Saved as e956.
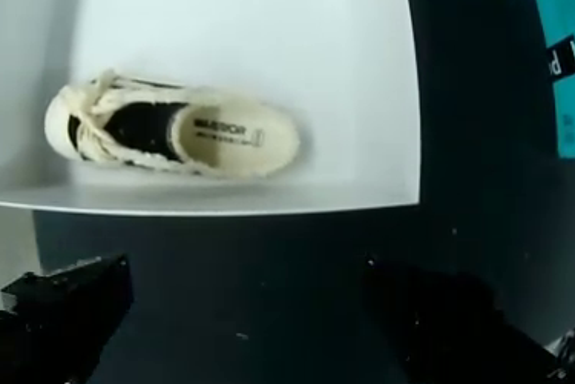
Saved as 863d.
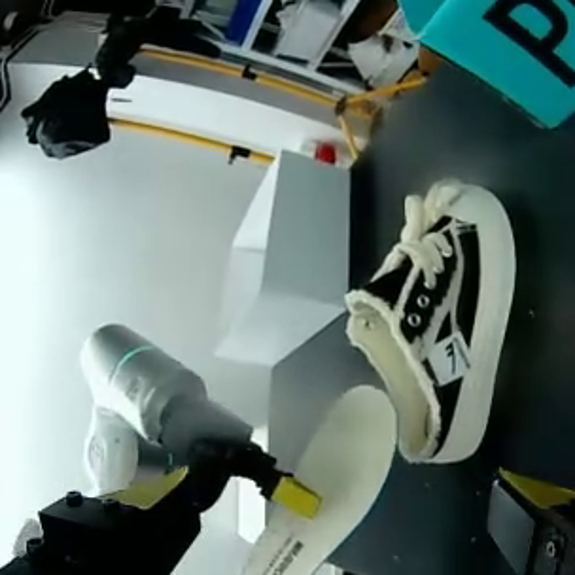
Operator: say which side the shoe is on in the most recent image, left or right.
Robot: right
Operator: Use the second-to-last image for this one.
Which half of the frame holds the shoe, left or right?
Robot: left
